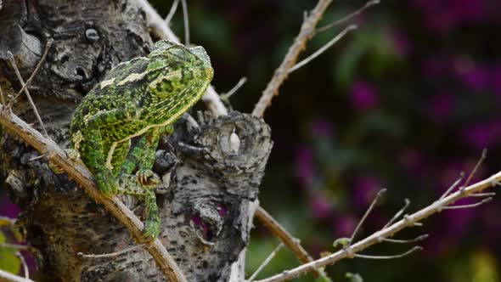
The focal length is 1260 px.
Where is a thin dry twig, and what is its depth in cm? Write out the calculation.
Location: (25, 91)
Edges: (8, 51), (47, 137)
Size in pixels = √((47 - 8)² + (137 - 51)²) = 94 px
Physical size ≈ 7.0 cm
Distance from the camera = focal length · physical size / size in pixels = 1260 · 7.0 / 94 = 93.8 cm
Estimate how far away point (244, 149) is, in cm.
109.3
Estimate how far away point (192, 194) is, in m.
1.095
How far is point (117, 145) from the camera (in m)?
1.015
